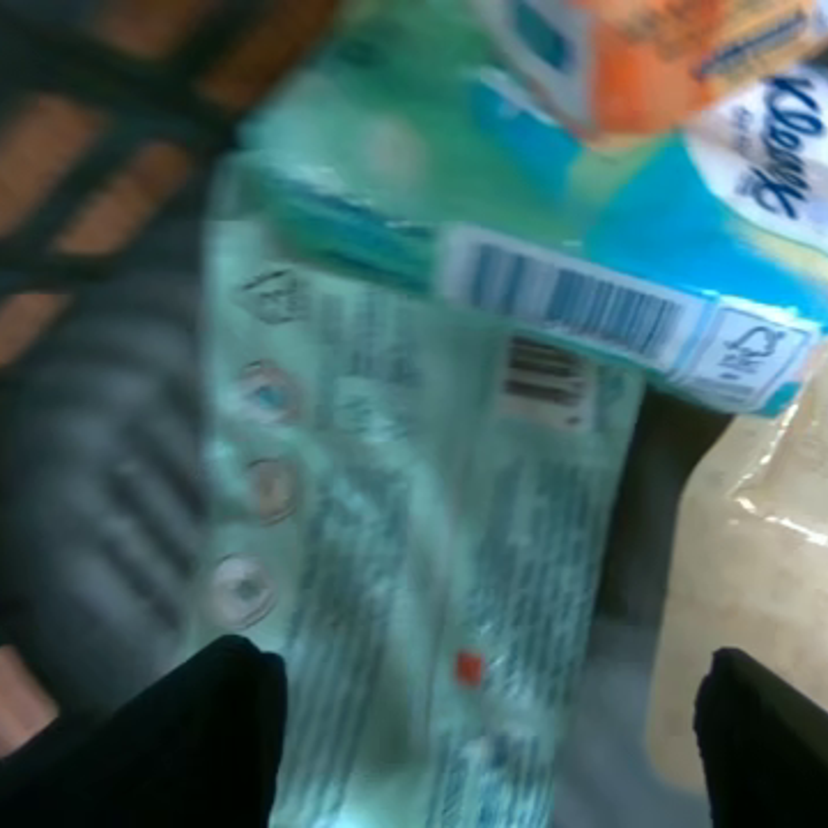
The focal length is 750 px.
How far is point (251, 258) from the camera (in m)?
0.125
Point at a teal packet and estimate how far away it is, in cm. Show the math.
Position in the image: (417, 445)
Edges: (212, 499), (607, 516)
Span in the image = √((607 - 212)² + (516 - 499)²) = 395 px
Physical span ≈ 7.0 cm
Depth = focal length × physical span / span in the image = 750 × 7.0 / 395 = 13.3 cm
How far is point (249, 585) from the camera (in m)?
0.131
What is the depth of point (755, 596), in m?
0.121
